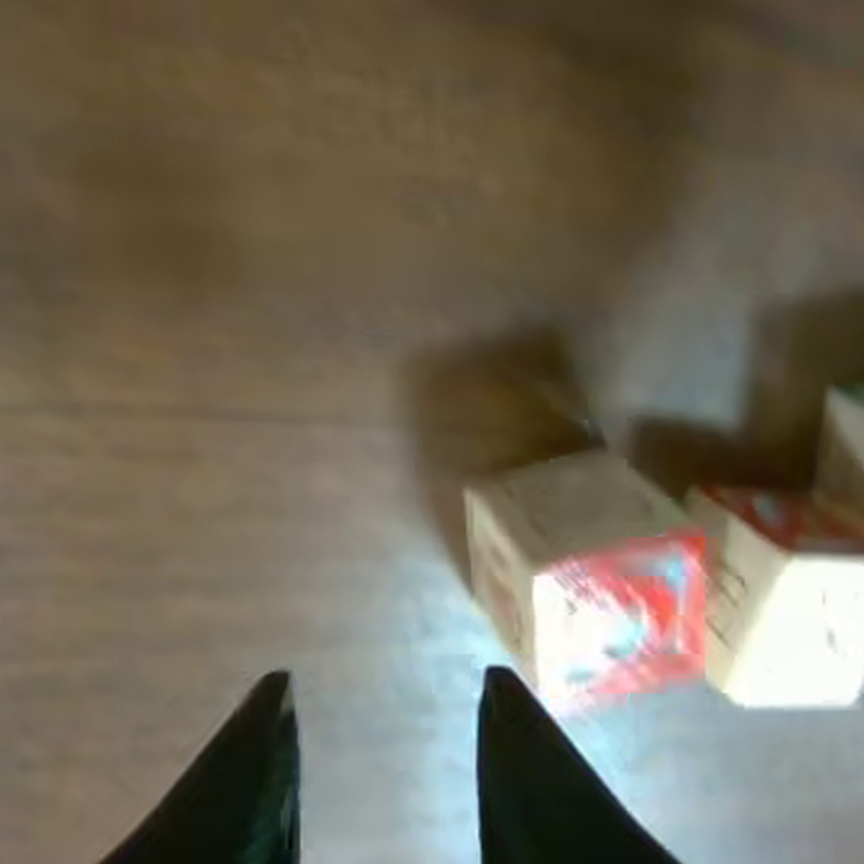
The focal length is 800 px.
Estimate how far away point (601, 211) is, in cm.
13.3
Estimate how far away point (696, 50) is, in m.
0.13
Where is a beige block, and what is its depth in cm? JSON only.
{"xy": [809, 584], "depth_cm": 13.8}
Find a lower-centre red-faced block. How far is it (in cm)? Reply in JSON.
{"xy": [584, 540], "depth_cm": 12.6}
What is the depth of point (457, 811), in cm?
17.9
